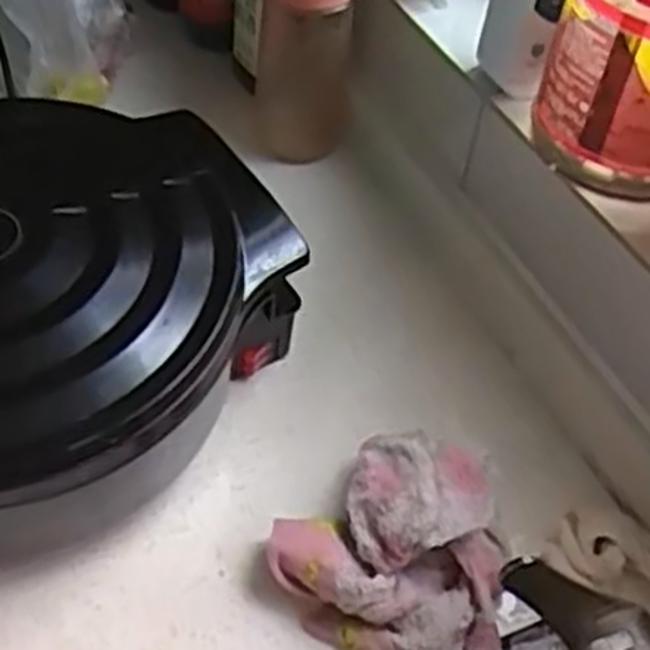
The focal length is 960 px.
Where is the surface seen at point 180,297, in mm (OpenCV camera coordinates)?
(-80, -15, 532)

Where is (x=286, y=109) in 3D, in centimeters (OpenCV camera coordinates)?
(-3.5, -19.3, 84.9)

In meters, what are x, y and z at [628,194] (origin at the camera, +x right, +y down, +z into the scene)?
(0.183, -0.080, 0.594)

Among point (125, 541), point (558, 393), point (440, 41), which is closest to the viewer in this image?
point (125, 541)

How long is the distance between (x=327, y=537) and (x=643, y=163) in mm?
282

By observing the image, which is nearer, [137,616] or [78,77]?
[137,616]

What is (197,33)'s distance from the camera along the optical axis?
0.966 meters

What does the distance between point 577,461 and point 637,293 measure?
119 millimetres

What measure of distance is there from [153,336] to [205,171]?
149 mm

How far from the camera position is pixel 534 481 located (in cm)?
67.4

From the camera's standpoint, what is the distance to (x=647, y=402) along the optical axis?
2.040 ft

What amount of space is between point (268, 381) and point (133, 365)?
0.173 m

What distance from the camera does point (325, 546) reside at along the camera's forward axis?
1.780 feet

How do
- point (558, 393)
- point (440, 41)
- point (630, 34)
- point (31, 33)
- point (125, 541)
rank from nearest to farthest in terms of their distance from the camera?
1. point (630, 34)
2. point (125, 541)
3. point (558, 393)
4. point (440, 41)
5. point (31, 33)

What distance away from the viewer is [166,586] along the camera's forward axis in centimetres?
56.1

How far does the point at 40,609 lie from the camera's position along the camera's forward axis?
1.784 ft

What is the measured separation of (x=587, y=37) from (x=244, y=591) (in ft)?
1.201

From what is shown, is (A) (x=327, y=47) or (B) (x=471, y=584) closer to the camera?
(B) (x=471, y=584)

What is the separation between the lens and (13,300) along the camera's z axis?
520 millimetres

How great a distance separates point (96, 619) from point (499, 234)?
1.203ft

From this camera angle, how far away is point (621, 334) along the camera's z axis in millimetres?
628

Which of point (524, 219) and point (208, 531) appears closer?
point (208, 531)

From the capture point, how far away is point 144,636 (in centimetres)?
54.0
